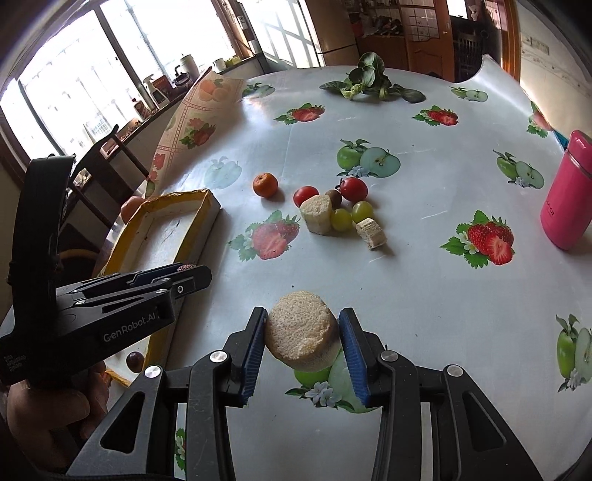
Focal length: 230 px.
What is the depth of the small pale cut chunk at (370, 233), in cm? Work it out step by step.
Real size ≈ 3.0 cm
Endpoints: (361, 220), (380, 245)
Size in the image = √((380 - 361)² + (245 - 220)²) = 31 px
Depth = focal length × real size / size in the image = 230 × 3.0 / 31 = 22.3 cm
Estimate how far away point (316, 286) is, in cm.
22.1
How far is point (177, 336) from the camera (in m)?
0.232
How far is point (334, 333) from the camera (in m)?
0.108
